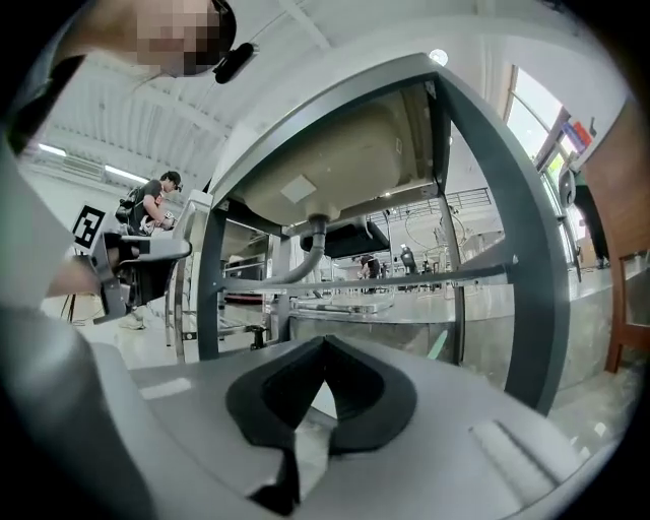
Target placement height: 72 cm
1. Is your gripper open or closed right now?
It looks partly open.
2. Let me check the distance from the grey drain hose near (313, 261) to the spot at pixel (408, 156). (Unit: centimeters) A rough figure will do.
37cm.
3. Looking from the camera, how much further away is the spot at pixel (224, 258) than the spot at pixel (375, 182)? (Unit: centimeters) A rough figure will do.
48cm.
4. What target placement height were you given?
72 cm
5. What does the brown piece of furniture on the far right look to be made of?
It looks like wood.
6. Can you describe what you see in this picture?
From low down, I see the underside of a beige sink basin in a grey frame, with my gripper in front, a person leaning in at the upper left, and other people and equipment in a bright, high-ceilinged room.
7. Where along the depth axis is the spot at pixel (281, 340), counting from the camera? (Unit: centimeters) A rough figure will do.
62cm.
